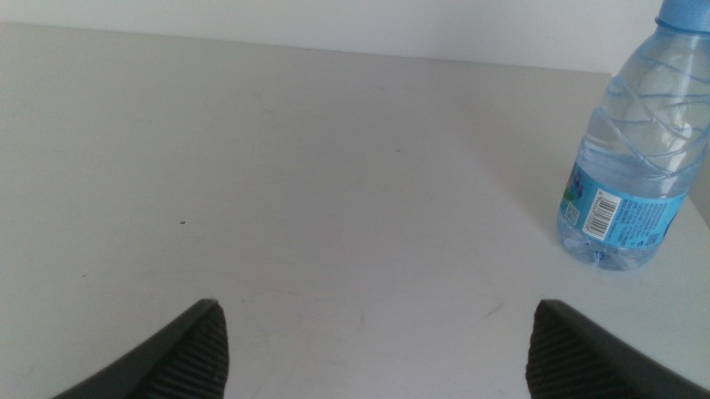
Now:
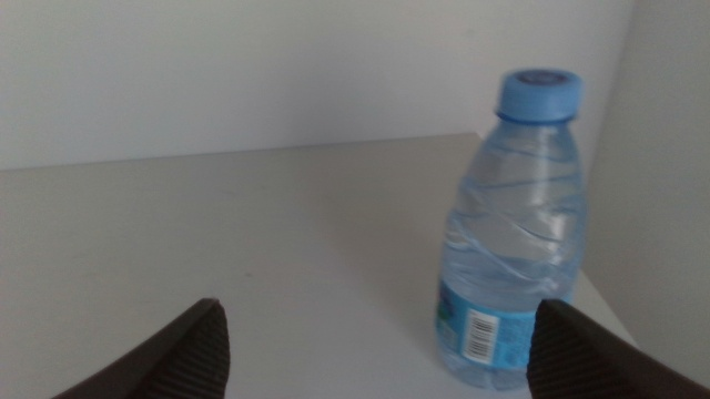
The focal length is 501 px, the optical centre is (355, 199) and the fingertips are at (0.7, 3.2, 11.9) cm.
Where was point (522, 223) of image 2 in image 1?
[661, 118]
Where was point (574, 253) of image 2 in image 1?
[697, 155]
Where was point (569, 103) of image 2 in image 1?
out of view
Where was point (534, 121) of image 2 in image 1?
[689, 30]
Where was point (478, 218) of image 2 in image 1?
[622, 109]
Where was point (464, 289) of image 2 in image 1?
[596, 172]
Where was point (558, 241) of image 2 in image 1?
[687, 139]
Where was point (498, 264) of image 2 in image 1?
[632, 151]
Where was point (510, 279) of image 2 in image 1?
[640, 166]
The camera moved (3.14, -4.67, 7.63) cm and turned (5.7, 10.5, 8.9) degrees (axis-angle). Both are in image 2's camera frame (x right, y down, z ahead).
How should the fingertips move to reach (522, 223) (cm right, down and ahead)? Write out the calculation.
Match in image 1: (661, 118)
Lens distortion: small
Corrected for the turn = (661, 118) rotated by (-5.7, -10.5, -8.9) degrees = (533, 138)
Disparity in y = 138 - 223 = -85 px
Pixels from centre = 138 - 199 = -61 px
Depth = (focal length * move down - pixels from centre * move ahead) / disparity = (501 * (-4.67) - (-61) * 7.63) / (-85) = (-2339.67 - (-465.43)) / (-85) = -1874.24 / (-85) = 22.0 cm
Right of the camera = (x - centre x) * depth / focal length = (522 - 355) * 22.0 / 501 = 7.3 cm
Down from the camera = (y - centre y) * depth / focal length = (223 - 199) * 22.0 / 501 = 1.1 cm
Offset = (right, down, depth) - fingertips = (7.3, 1.1, 22.0) - (0.7, 3.2, 11.9) = (6.6, -2.1, 10.1) cm
Would closing now pinch that exact spot? no
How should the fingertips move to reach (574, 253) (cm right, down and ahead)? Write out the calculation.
Match in image 1: (697, 155)
Lens distortion: small
Corrected for the turn = (697, 155) rotated by (-5.7, -10.5, -8.9) degrees = (569, 166)
Disparity in y = 166 - 253 = -87 px
Pixels from centre = 166 - 199 = -33 px
Depth = (focal length * move down - pixels from centre * move ahead) / disparity = (501 * (-4.67) - (-33) * 7.63) / (-87) = (-2339.67 - (-251.79)) / (-87) = -2087.88 / (-87) = 24.0 cm
Right of the camera = (x - centre x) * depth / focal length = (574 - 355) * 24.0 / 501 = 10.5 cm
Down from the camera = (y - centre y) * depth / focal length = (253 - 199) * 24.0 / 501 = 2.6 cm
Offset = (right, down, depth) - fingertips = (10.5, 2.6, 24.0) - (0.7, 3.2, 11.9) = (9.8, -0.6, 12.1) cm
Would closing now pinch that exact spot? no
